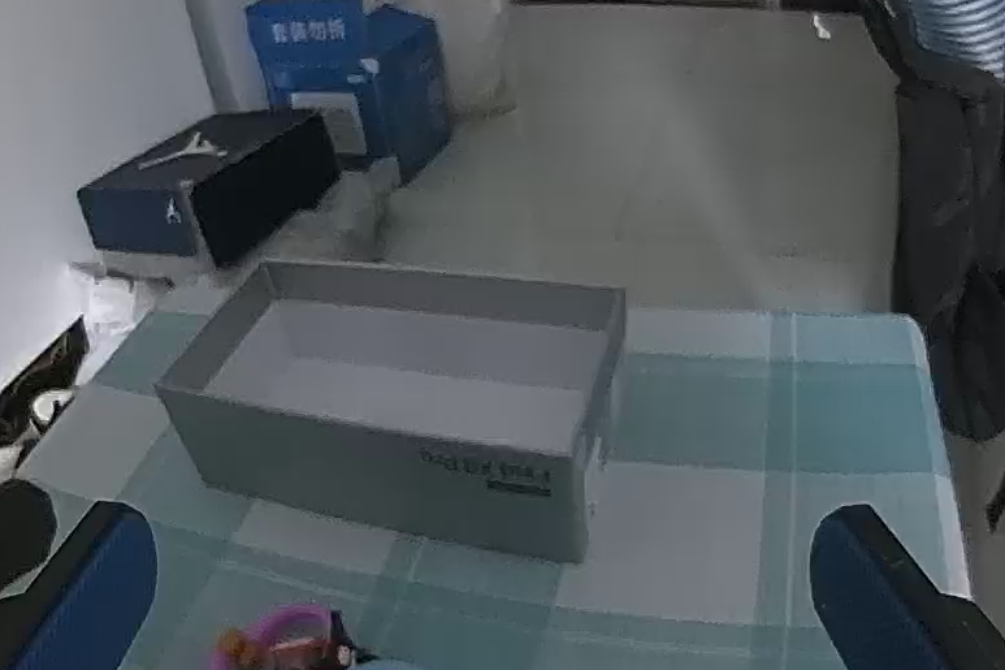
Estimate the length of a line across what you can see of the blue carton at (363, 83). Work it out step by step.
True span ≈ 40.6 cm
Opposite edges: (254, 51), (447, 109)
Apparent span = sqrt((447 - 254)^2 + (109 - 51)^2) = 202 px
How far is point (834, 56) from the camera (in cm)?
187.8
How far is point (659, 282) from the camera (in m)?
1.172
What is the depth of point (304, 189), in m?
1.237
